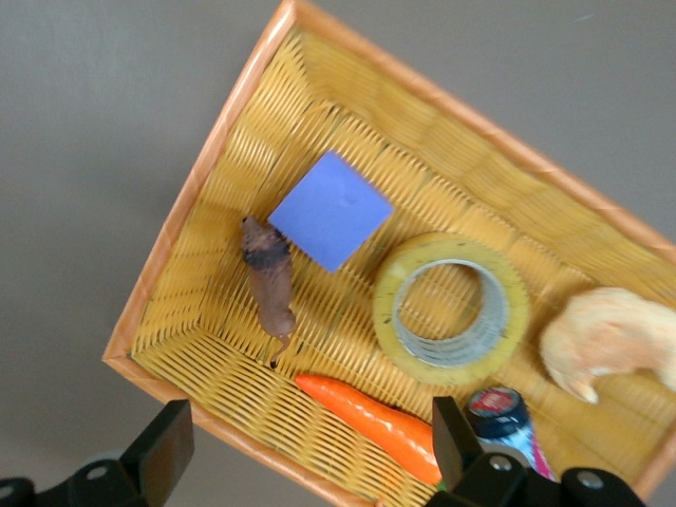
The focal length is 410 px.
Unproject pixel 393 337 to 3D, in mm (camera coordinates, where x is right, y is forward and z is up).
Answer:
(39, 300, -60)

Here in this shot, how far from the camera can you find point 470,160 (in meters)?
0.290

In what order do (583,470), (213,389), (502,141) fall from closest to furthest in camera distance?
(583,470), (502,141), (213,389)

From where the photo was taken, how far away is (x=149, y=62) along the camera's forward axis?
1.077ft

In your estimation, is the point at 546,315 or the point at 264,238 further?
the point at 546,315

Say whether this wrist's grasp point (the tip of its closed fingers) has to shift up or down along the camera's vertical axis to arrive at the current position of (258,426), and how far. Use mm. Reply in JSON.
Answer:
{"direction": "down", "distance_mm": 71}

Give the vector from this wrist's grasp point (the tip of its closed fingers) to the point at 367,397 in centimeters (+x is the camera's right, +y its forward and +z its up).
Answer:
(3.3, 18.0, -6.0)

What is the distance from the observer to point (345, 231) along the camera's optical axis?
27.7cm

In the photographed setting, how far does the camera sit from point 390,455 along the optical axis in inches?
13.57

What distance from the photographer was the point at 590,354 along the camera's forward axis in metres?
0.298

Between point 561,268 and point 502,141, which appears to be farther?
point 561,268

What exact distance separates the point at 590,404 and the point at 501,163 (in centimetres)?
21.8

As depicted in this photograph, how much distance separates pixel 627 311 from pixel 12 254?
498 millimetres

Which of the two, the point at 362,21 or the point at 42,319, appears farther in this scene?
the point at 42,319

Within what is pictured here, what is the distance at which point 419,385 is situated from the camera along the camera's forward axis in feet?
1.169

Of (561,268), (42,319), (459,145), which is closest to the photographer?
(459,145)

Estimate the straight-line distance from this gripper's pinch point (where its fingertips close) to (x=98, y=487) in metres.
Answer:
0.082

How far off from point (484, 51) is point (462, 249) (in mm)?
161

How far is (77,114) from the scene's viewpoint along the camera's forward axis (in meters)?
0.336

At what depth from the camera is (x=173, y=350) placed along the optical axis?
1.049 ft

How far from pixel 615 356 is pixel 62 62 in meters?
0.485

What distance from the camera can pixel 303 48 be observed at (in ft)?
0.899

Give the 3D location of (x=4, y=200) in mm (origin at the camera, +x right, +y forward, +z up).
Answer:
(-288, 347, 47)

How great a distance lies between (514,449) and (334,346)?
16.1 cm

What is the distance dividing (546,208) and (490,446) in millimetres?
186

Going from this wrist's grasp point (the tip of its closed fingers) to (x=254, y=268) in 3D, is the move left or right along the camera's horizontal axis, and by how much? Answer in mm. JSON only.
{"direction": "left", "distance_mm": 49}

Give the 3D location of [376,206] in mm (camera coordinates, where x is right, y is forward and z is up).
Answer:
(24, 273, 32)
